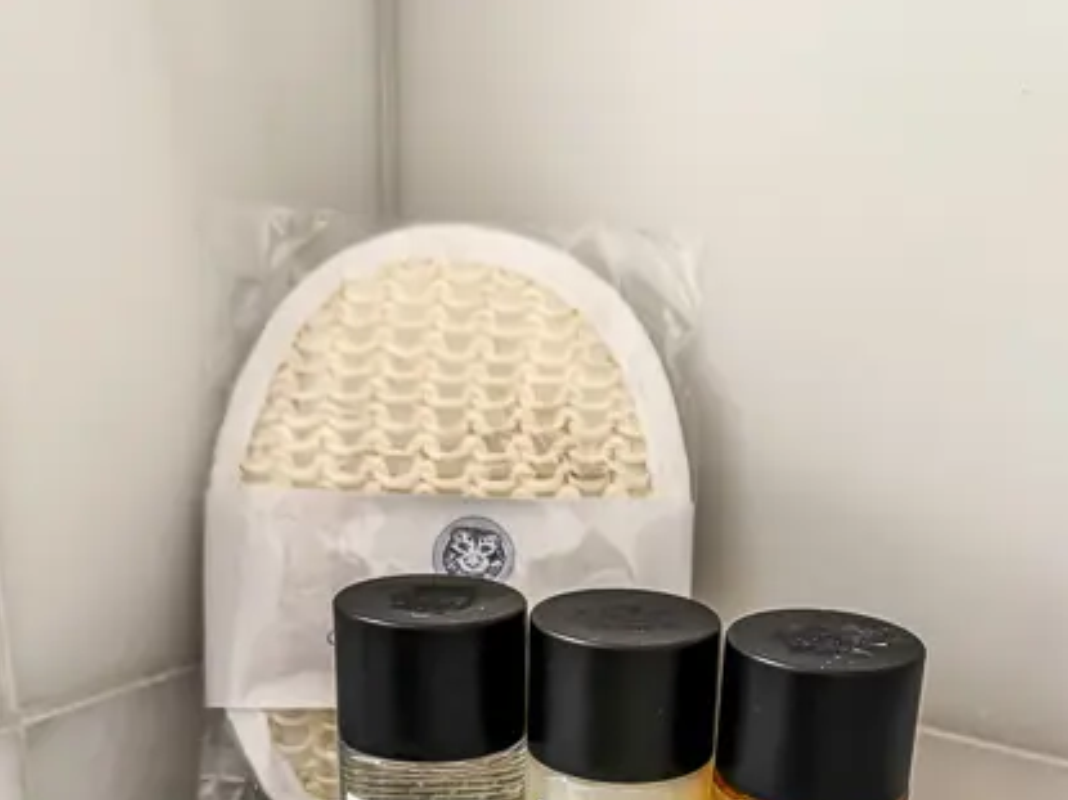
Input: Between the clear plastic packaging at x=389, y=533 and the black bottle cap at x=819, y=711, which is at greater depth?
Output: clear plastic packaging
